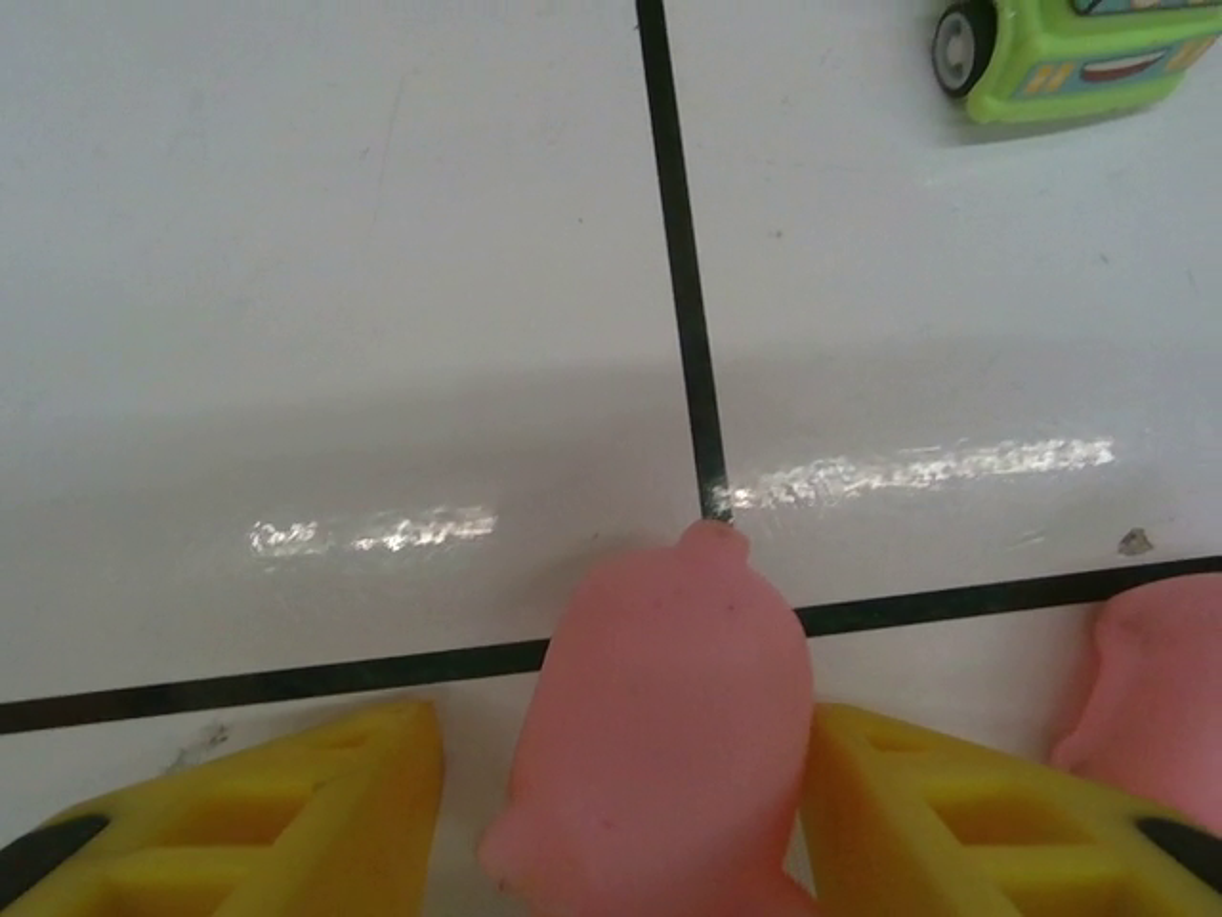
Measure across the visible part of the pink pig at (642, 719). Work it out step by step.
True size ≈ 3.0 cm
Edge pixels: (527, 719), (810, 719)
Size in the image = 810 − 527 = 283 px
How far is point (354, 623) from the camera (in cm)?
9.6
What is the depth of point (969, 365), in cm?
10.0
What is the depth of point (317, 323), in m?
0.100
